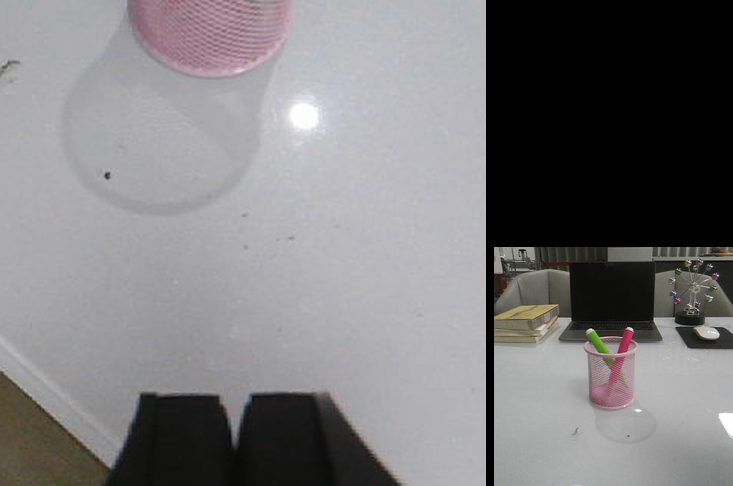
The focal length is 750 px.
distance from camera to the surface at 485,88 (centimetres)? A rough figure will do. approx. 38 centimetres
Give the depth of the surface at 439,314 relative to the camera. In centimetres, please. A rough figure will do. approx. 33 centimetres
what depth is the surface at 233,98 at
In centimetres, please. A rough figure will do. approx. 36 centimetres
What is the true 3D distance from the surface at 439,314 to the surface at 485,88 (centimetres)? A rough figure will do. approx. 12 centimetres
